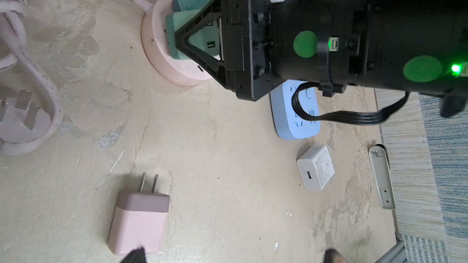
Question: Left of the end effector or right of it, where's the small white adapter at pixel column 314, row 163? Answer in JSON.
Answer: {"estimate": "right"}

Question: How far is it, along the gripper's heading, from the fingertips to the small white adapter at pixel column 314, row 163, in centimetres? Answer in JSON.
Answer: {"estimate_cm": 23.6}

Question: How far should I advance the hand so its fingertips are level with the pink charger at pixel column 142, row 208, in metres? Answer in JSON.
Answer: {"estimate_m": 0.082}

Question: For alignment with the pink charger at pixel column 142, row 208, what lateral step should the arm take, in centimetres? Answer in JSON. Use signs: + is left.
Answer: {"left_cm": 7.8}

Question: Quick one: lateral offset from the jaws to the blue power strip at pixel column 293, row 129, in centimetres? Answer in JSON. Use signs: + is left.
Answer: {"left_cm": -9.4}

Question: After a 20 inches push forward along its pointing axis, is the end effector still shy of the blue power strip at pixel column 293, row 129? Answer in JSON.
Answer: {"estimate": false}

